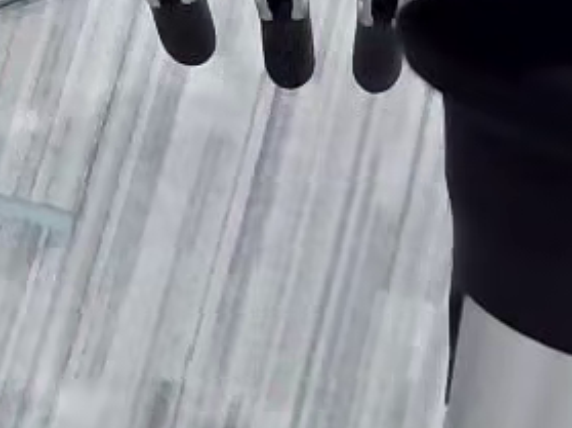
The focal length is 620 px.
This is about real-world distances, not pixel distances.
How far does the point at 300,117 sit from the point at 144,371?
0.28m

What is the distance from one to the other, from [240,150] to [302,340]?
19.8cm

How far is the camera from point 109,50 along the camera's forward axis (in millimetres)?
593

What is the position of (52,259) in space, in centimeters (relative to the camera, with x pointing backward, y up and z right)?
(-59.2, -3.7, -19.7)

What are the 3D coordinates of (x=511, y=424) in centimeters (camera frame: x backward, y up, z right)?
(-7.2, -2.5, 2.7)

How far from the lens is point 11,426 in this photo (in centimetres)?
59.1

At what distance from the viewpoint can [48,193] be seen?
590mm

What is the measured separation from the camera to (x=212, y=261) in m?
0.61

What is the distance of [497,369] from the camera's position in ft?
0.23

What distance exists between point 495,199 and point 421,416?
66.0 centimetres

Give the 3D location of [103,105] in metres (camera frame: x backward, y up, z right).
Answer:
(-0.593, 0.099, -0.160)

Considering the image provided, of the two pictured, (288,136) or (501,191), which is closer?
(501,191)

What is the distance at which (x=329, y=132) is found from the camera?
0.63 meters

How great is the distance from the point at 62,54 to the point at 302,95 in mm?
215

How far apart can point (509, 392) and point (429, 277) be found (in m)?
0.61

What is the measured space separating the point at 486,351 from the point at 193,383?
57.2 cm

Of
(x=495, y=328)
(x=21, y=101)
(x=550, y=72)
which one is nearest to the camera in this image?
(x=550, y=72)

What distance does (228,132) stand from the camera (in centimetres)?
61.1

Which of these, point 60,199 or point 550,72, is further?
point 60,199

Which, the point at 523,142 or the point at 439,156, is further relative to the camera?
the point at 439,156

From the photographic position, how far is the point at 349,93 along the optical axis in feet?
2.08

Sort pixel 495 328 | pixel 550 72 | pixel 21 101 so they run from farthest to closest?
1. pixel 21 101
2. pixel 495 328
3. pixel 550 72

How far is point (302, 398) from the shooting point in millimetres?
637
